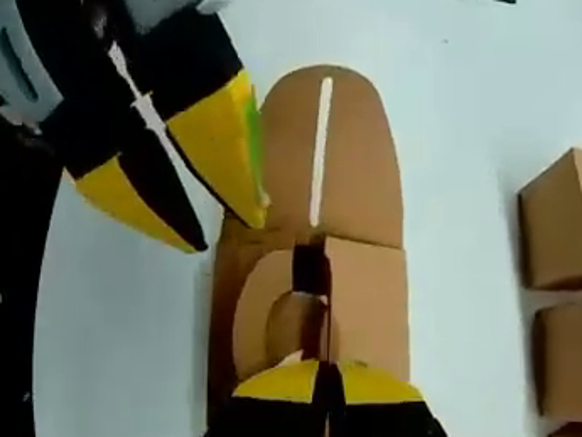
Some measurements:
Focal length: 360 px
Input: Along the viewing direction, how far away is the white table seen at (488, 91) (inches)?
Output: Depth: 12.9 inches.
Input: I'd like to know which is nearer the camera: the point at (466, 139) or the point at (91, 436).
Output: The nearer one is the point at (91, 436).
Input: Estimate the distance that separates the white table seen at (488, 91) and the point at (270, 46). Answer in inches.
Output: About 9.5 inches, straight-line.
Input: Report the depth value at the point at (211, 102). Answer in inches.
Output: 3.4 inches or so.
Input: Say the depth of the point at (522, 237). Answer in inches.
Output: About 10.6 inches.
